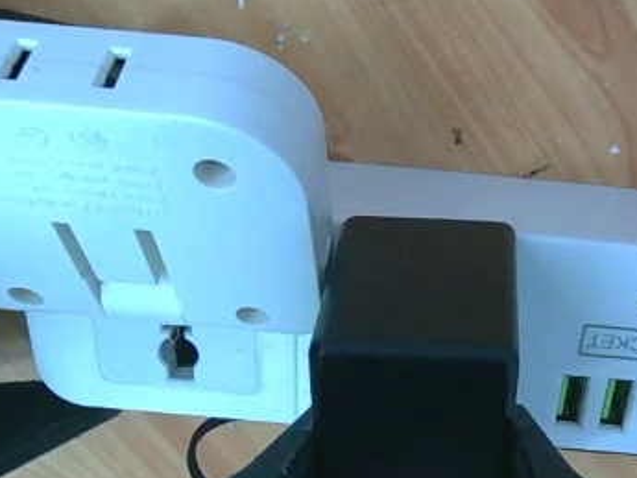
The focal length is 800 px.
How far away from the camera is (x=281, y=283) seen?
132 millimetres

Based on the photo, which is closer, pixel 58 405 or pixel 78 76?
pixel 78 76

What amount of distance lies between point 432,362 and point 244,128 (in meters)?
0.040

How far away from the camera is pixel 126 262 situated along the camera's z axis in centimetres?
13.4

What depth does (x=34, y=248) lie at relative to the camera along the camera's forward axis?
0.443 feet

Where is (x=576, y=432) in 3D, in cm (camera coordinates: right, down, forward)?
(5.5, 4.1, 16.1)

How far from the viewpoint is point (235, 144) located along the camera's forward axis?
0.109 m

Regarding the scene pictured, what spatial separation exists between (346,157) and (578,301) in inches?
2.34

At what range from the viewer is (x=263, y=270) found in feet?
0.425

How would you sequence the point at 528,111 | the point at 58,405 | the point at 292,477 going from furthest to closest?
the point at 58,405, the point at 528,111, the point at 292,477

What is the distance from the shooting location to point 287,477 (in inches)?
4.06

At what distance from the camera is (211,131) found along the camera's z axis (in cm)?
10.8

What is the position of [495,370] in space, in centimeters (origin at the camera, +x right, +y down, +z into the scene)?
(2.5, 1.8, 10.8)

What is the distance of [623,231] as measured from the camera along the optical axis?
147 millimetres

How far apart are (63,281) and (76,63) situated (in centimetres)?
4.2

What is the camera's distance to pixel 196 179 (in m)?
0.116

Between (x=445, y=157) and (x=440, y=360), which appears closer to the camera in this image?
(x=440, y=360)

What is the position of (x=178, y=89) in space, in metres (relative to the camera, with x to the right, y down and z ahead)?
(-0.018, -0.019, 0.110)

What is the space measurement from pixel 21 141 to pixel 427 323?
2.38 inches

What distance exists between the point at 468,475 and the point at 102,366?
0.286 feet

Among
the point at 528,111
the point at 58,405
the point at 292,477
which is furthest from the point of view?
the point at 58,405

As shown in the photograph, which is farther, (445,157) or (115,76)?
(445,157)

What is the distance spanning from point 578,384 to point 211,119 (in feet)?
0.318
